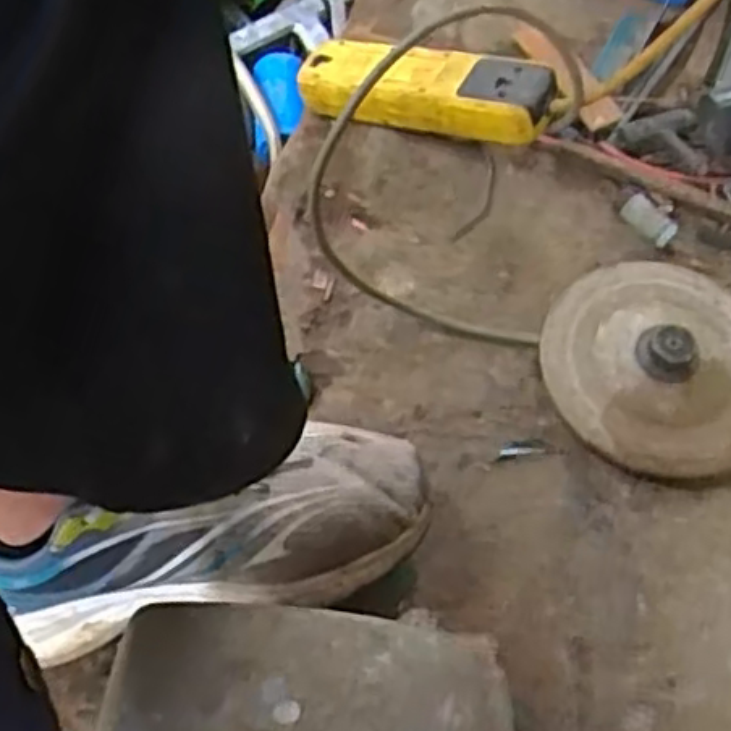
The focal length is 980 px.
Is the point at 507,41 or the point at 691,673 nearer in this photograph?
the point at 691,673

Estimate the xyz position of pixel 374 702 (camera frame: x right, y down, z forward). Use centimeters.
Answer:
(0.2, 11.9, 35.8)

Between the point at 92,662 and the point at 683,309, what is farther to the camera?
the point at 683,309

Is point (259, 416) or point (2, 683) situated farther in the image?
point (259, 416)

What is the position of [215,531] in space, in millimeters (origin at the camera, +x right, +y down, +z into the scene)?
(-77, 84, 500)

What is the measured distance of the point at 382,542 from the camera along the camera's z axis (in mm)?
514

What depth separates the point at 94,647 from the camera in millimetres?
540

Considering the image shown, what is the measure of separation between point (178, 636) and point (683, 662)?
307 mm

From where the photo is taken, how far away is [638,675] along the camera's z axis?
555mm

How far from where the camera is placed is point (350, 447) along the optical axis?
54.0 cm

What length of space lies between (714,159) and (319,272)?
0.299 metres

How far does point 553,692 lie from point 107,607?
0.806 ft

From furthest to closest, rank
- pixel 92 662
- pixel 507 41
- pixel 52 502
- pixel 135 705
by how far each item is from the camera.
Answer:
1. pixel 507 41
2. pixel 92 662
3. pixel 52 502
4. pixel 135 705

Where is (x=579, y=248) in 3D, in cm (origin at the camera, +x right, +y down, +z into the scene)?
(14.6, -8.1, 68.2)

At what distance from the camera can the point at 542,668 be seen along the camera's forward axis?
55.9cm

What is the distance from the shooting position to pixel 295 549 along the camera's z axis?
0.505m

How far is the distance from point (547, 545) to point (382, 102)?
0.330 meters

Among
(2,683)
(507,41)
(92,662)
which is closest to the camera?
(2,683)

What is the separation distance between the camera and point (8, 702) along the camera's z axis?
11.06 inches

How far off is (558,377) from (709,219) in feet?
0.578

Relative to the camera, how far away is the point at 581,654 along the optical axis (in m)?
0.560

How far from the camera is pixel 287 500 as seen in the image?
0.509 meters

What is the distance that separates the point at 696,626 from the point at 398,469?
0.631 ft
